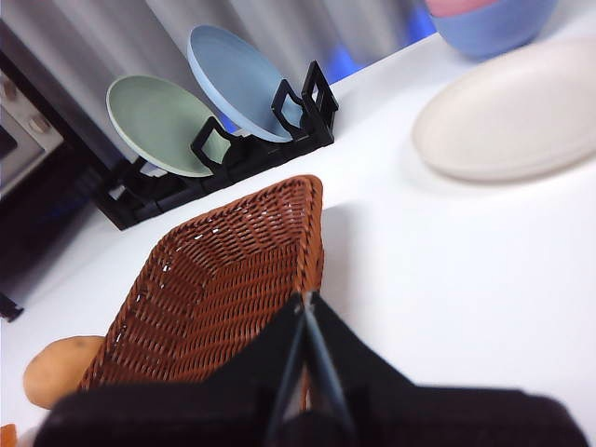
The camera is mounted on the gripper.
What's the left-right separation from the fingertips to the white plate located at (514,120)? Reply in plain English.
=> The off-center distance of the white plate located at (514,120) from the gripper centerline is 7.9 in to the right.
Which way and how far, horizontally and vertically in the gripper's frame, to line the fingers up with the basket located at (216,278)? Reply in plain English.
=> The alignment correction needed for the basket located at (216,278) in gripper coordinates is 3.5 in to the left and 5.4 in down.
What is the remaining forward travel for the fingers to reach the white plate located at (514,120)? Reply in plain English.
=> The fingertips would come level with the white plate located at (514,120) after a forward move of 11.6 in.
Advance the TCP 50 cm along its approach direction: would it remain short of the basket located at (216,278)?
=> No
